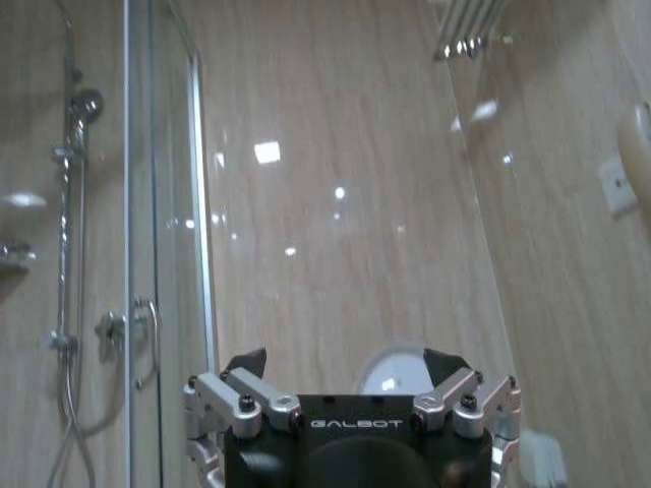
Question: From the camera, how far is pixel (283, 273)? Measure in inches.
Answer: Somewhere near 49.4 in.

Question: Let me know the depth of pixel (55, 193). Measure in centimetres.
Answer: 126.5 cm or so.

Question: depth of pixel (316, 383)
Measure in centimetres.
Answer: Its depth is about 116.7 cm.

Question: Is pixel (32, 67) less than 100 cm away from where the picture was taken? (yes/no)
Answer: No

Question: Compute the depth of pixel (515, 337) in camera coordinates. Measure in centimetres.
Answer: It's about 118.0 cm away.

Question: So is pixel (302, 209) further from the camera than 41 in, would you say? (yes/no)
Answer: Yes

